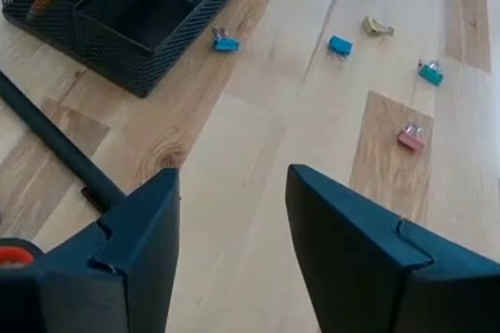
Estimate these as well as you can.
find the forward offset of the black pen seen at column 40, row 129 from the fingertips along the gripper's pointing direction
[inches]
4.1 in
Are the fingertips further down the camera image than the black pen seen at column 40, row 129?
yes
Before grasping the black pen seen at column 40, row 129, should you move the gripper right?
no
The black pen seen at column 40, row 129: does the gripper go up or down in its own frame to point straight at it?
down
